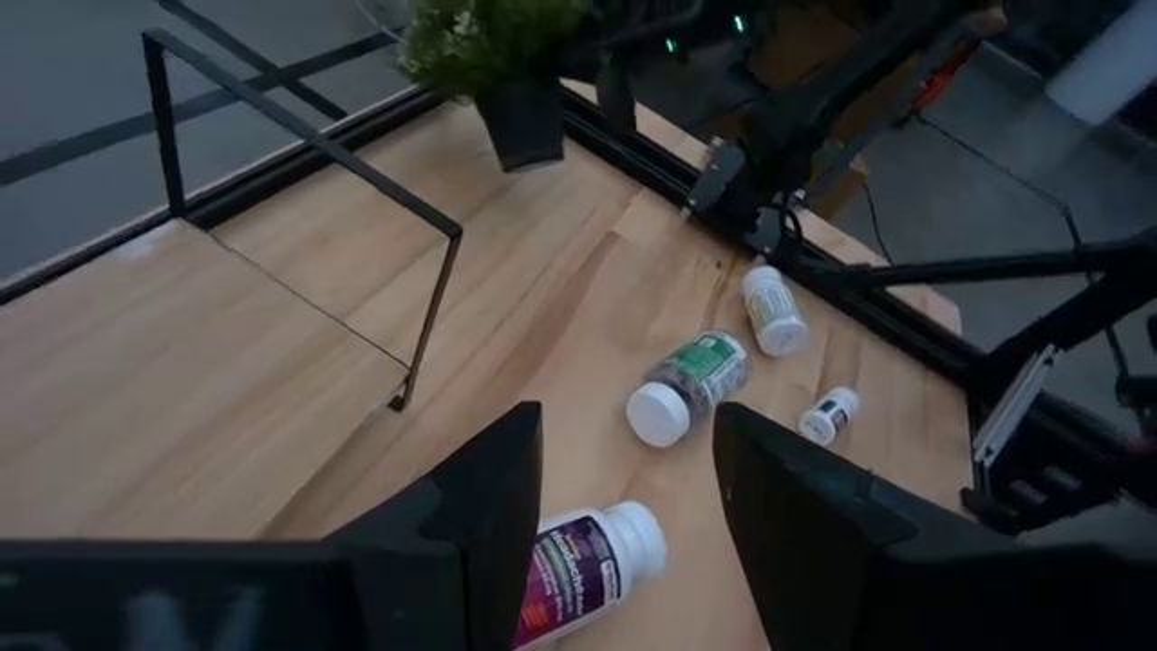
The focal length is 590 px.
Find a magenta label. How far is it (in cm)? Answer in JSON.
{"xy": [572, 581], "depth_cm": 33.2}
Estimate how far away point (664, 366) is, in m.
0.49
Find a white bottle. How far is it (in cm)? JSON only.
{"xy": [601, 548], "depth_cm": 34.8}
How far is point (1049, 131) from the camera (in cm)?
513.8
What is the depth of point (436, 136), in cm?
63.7
